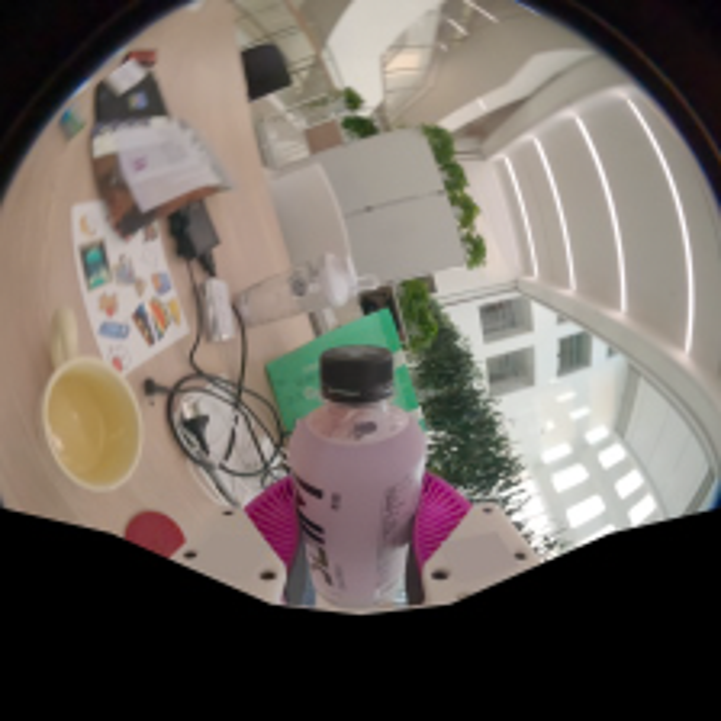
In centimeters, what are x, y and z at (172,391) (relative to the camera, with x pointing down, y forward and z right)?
(3.8, 27.8, -22.7)

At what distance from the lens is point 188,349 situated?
32.8 cm

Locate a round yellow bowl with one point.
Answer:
(91, 423)

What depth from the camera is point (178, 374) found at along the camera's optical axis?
0.303m

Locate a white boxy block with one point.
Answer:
[365, 214]

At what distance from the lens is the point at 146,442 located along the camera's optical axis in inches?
8.98

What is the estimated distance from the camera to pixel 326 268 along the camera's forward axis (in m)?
0.411

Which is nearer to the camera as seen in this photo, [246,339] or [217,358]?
[217,358]

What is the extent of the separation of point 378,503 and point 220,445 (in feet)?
1.095

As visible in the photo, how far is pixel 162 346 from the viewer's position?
28.1 cm

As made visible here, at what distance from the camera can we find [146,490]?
20.5 cm

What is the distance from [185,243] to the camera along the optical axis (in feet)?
1.041

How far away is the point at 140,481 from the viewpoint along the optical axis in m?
0.201

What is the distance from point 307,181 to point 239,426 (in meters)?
0.761

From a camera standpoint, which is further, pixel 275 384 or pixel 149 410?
pixel 275 384

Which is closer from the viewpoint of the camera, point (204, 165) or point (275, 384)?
point (204, 165)

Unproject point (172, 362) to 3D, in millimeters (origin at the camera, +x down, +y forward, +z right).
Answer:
(4, 295, -239)

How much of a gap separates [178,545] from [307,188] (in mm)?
943

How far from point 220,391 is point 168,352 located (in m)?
0.104
